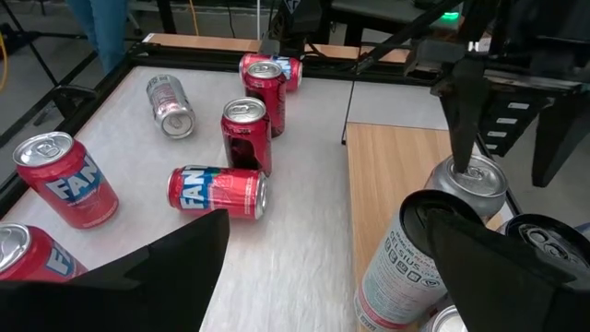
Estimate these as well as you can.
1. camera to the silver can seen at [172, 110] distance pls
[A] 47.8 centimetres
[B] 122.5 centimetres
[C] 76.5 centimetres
A
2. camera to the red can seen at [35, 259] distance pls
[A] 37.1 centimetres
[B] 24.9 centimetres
B
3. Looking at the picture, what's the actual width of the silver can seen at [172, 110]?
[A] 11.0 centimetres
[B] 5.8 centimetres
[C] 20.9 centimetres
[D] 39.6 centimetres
B
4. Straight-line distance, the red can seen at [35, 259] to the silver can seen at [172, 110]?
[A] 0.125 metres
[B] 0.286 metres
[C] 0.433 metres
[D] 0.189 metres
B
